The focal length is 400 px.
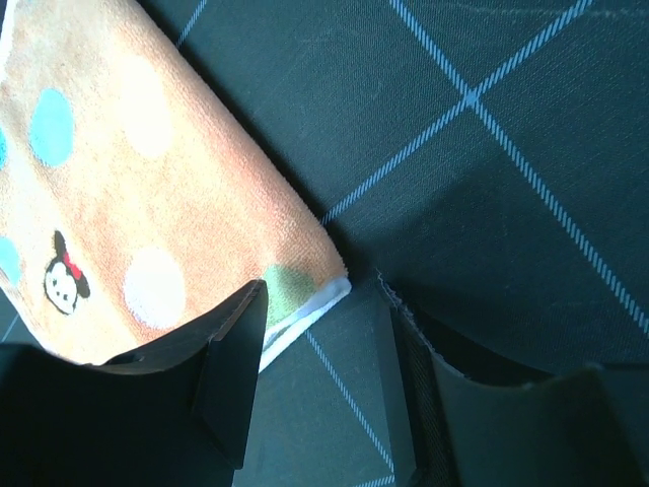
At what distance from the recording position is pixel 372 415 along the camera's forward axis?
0.17 m

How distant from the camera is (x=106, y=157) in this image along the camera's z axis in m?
0.21

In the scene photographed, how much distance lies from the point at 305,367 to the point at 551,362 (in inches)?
3.90

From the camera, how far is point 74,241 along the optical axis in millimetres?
244

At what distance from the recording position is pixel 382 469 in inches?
6.64

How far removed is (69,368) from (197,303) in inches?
6.42

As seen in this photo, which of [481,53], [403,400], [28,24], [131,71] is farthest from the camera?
[28,24]

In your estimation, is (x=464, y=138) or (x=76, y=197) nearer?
(x=464, y=138)

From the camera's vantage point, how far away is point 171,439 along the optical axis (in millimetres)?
64

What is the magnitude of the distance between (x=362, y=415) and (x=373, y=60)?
5.54 inches

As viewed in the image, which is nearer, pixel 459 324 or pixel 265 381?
pixel 459 324

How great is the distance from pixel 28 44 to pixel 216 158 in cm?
16.1

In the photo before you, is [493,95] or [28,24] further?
[28,24]

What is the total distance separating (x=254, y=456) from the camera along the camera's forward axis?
0.21 metres

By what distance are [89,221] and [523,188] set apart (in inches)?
9.00

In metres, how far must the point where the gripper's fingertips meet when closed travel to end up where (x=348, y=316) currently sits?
0.02

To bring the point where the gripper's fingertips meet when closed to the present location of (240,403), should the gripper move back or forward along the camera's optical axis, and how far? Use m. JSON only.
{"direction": "back", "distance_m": 0.041}

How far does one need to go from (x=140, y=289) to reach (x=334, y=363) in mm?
118

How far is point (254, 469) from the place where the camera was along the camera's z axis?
8.32 inches

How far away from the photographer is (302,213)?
157mm

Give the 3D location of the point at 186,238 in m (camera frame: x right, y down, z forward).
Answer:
(-0.068, -0.002, 0.194)

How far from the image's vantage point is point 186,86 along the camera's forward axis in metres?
0.17

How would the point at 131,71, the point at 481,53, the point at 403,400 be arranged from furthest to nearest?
the point at 131,71 → the point at 481,53 → the point at 403,400

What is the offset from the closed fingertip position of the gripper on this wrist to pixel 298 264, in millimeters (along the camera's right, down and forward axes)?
(-8, -10, 8)

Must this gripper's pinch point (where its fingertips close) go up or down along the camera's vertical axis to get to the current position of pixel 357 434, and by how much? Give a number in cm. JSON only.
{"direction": "down", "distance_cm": 6.6}

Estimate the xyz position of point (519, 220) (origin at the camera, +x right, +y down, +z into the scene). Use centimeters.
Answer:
(6.1, -0.7, 12.4)

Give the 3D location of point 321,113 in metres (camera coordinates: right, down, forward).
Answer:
(-0.002, -0.050, 0.152)
